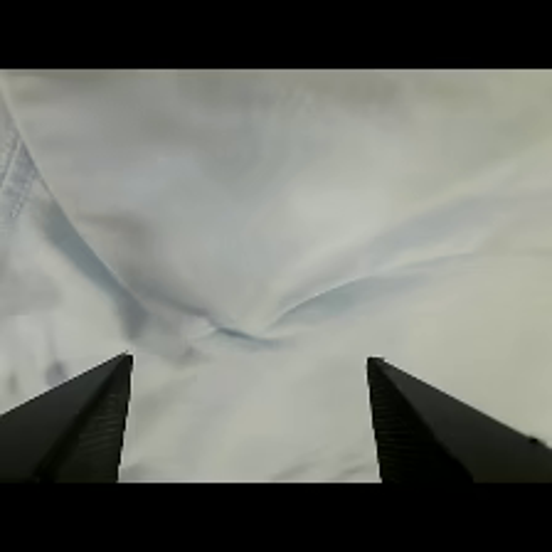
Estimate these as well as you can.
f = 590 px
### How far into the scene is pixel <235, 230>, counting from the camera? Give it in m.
0.202

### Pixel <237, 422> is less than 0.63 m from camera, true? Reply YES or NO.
YES.

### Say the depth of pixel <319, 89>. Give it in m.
0.182

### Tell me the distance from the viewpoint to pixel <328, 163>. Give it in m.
0.199

